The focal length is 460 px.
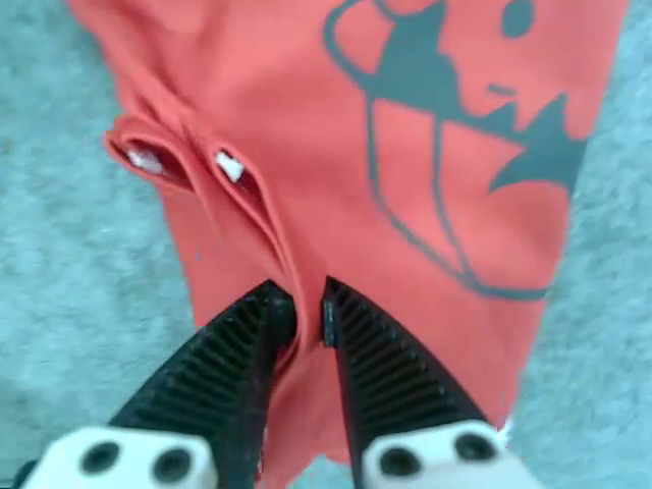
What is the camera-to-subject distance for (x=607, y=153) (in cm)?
15.1

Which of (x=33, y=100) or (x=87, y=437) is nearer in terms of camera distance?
(x=87, y=437)

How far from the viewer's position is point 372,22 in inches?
5.25

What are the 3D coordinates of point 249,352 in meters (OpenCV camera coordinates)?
(-0.016, 0.025, 0.101)

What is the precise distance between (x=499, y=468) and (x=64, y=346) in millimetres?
185

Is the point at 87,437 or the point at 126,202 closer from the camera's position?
the point at 87,437

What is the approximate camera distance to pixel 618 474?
0.229m

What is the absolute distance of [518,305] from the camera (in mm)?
176

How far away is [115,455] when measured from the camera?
74 mm

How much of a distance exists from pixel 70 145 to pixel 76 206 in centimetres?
2.2

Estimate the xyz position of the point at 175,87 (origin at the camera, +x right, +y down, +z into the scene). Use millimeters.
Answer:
(-43, -45, 139)

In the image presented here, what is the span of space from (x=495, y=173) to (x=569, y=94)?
0.103 feet

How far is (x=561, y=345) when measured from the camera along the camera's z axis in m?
0.189

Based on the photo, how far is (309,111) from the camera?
144 millimetres

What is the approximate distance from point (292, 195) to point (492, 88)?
0.070m

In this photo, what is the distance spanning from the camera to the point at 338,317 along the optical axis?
0.115 meters

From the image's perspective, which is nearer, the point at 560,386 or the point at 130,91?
the point at 130,91

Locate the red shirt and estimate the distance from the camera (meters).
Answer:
[305, 133], 0.147 meters
